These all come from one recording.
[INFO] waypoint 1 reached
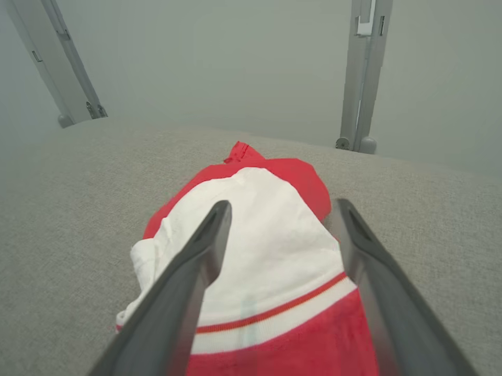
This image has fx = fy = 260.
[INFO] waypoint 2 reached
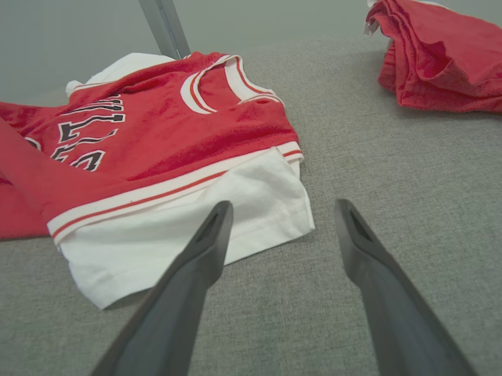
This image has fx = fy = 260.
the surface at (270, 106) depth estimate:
194 millimetres
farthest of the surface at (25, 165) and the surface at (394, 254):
the surface at (25, 165)
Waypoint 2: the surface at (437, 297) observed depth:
119 millimetres
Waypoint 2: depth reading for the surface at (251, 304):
134 millimetres
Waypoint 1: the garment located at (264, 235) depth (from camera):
153 millimetres
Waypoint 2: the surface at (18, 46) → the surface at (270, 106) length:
809 millimetres
